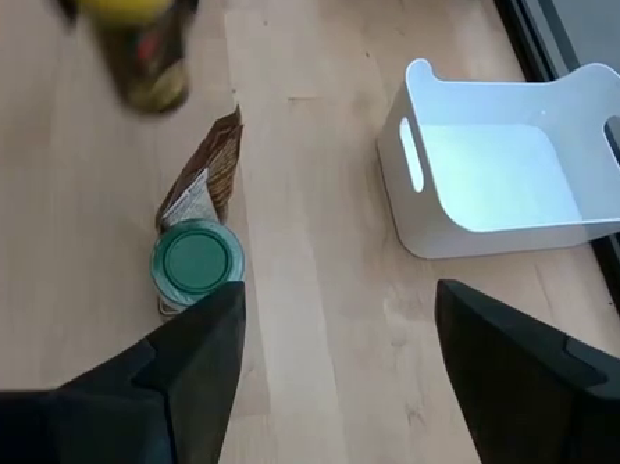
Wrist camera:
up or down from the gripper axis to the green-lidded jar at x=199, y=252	down
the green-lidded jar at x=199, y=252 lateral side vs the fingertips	left
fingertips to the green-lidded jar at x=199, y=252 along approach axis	102 mm
